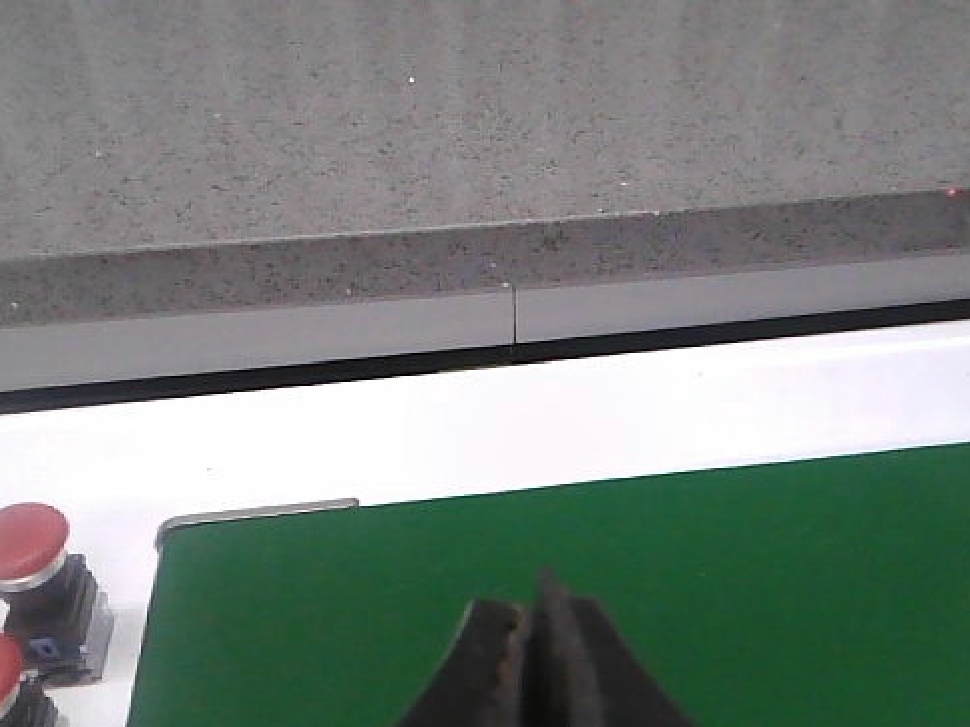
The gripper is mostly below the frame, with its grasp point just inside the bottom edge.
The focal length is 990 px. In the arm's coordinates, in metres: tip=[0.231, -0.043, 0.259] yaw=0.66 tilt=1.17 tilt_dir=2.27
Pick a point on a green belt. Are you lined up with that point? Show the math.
Green belt: at (810, 605)
Going straight down, the gripper lands: below the picture
Offset right in the picture ~ 0.092 m
Offset up in the picture ~ 0.160 m
Picture right, in the arm's axes = (cos(yaw), sin(yaw)) = (cos(0.66), sin(0.66)) = (0.790, 0.613)
Picture up, in the arm's axes = (-sin(yaw), cos(yaw)) = (-0.613, 0.790)
Move = offset right * picture right + offset up * picture up = 0.092 * (0.790, 0.613) + 0.160 * (-0.613, 0.790) = (-0.025, 0.183) m
New position = tip + move = (0.231, -0.043) + (-0.025, 0.183) = (0.206, 0.140) m
Distance to move = sqrt((-0.025)**2 + 0.183**2) = 0.185 m
Lined up (within 0.02 m)? 0.185 >= 0.02, so no
